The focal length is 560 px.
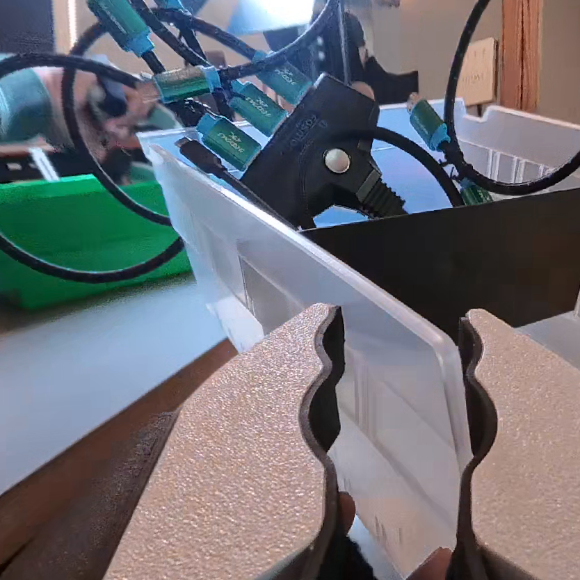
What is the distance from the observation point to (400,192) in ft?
1.314

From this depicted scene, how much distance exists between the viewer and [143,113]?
1.559 ft

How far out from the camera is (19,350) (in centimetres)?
49.0

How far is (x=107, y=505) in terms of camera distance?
81mm

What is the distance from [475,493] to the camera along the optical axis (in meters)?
0.072

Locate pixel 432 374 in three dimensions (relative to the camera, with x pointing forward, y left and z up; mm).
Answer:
(121, -33, -20)

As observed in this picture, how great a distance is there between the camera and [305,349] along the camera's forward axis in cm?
11.0

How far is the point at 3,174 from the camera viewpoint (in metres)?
0.988

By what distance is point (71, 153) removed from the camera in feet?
3.136

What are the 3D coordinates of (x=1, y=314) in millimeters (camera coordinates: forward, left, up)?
(600, 259, -31)

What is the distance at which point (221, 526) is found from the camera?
7.4cm
